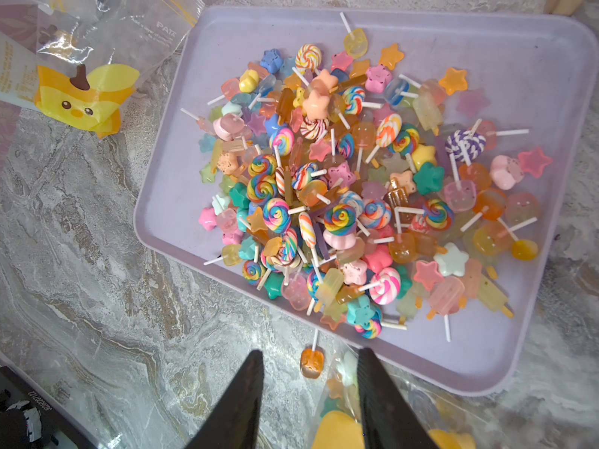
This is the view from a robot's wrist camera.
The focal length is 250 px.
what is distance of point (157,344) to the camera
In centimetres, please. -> 29.1 centimetres
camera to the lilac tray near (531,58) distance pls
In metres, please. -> 0.189 metres
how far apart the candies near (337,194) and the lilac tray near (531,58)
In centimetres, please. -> 18.4 centimetres
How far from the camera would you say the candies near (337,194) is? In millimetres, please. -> 181 millimetres
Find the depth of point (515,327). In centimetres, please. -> 17.5 centimetres
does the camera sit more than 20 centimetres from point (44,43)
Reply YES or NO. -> YES
